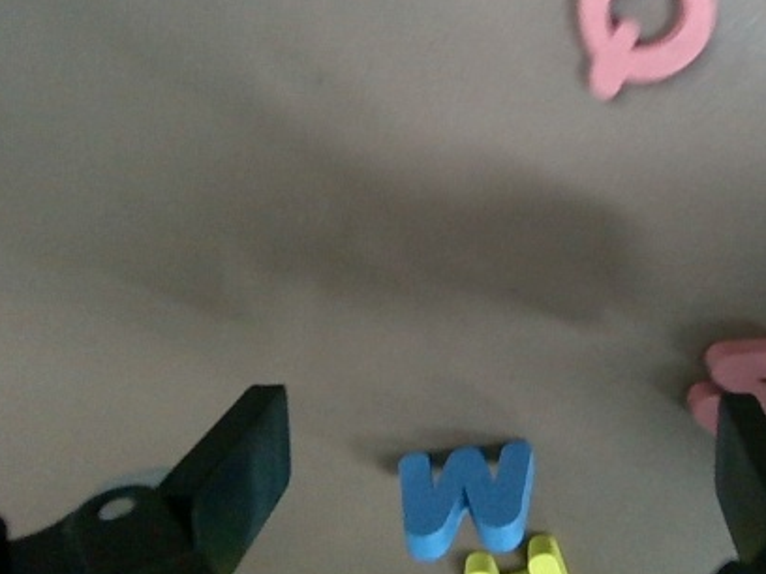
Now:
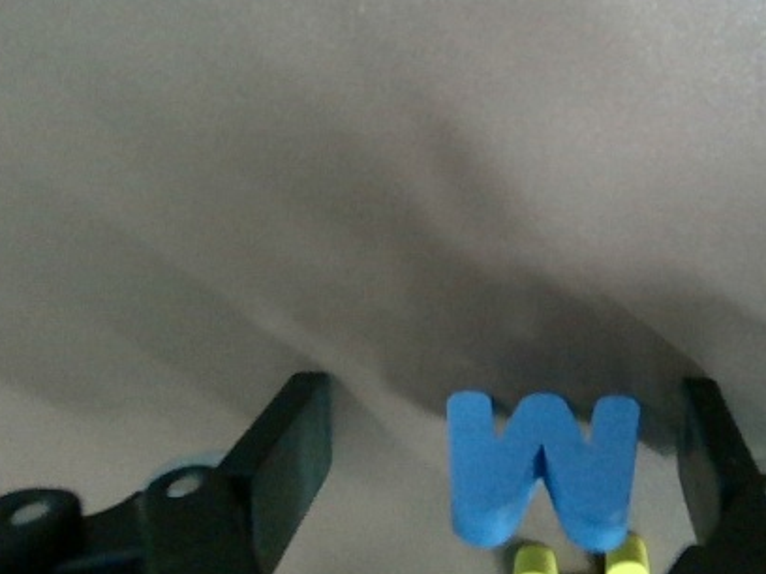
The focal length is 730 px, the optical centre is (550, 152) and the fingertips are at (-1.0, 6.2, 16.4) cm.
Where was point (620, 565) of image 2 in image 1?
[536, 557]
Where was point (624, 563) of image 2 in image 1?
[538, 556]
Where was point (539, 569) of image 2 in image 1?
[482, 569]
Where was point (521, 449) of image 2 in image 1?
[451, 488]
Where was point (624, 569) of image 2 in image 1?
[539, 560]
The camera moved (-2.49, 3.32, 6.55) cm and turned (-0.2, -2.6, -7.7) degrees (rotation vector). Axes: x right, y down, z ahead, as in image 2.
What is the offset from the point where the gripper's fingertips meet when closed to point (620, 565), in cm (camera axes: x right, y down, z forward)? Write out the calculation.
Match in image 1: (536, 557)
Lens distortion: small
Without the rotation = (536, 557) rotated by (0.2, 2.6, 7.7) degrees = (515, 550)
Shift in x = 515 - 620 = -105 px
Pixels from centre = 515 - 550 = -35 px
Depth = (focal length × move right - pixels from centre × move ahead) / shift = (730 × (-2.49) - (-35) × 6.55) / (-105) = (-1817.7 - (-229.25)) / (-105) = -1588.45 / (-105) = 15.1 cm
Right of the camera = (x - centre x) × depth / focal length = (620 - 550) × 15.1 / 730 = 1.4 cm
Down from the camera = (y - centre y) × depth / focal length = (565 - 152) × 15.1 / 730 = 8.5 cm
Offset = (right, down, depth) - fingertips = (1.4, 8.5, 15.1) - (-1.0, 6.2, 16.4) = (2.4, 2.3, -1.3) cm
Is that point where the fingertips would close? no
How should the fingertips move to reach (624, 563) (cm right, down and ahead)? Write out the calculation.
Match in image 1: (538, 556)
Lens distortion: small
Without the rotation = (538, 556) rotated by (0.2, 2.6, 7.7) degrees = (517, 549)
Shift in x = 517 - 624 = -107 px
Pixels from centre = 517 - 550 = -33 px
Depth = (focal length × move right - pixels from centre × move ahead) / shift = (730 × (-2.49) - (-33) × 6.55) / (-107) = (-1817.7 - (-216.15)) / (-107) = -1601.55 / (-107) = 15.0 cm
Right of the camera = (x - centre x) × depth / focal length = (624 - 550) × 15.0 / 730 = 1.5 cm
Down from the camera = (y - centre y) × depth / focal length = (563 - 152) × 15.0 / 730 = 8.4 cm
Offset = (right, down, depth) - fingertips = (1.5, 8.4, 15.0) - (-1.0, 6.2, 16.4) = (2.5, 2.2, -1.4) cm
Is that point where the fingertips would close? no
